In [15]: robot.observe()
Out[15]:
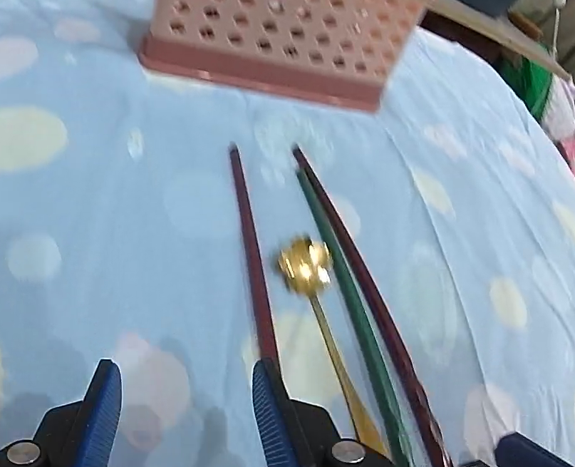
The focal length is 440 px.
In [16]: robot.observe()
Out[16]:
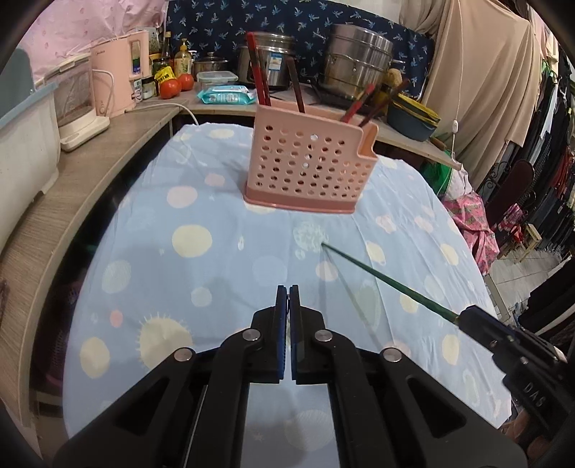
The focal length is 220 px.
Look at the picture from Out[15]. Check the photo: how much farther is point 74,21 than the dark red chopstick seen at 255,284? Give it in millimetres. About 85 mm.
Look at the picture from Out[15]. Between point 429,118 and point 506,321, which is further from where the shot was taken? Point 429,118.
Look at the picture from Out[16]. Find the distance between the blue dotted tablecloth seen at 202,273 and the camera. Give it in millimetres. About 234 mm.
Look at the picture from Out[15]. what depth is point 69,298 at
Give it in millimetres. About 155 mm.
